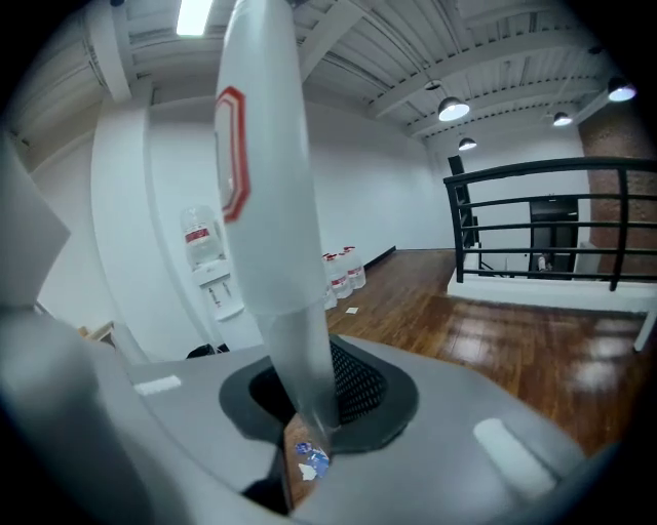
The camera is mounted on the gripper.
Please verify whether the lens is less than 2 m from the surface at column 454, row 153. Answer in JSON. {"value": false}
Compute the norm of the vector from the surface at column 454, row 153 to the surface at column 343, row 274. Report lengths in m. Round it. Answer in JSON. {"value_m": 5.6}
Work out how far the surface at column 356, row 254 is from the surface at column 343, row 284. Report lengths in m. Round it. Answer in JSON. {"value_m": 0.4}
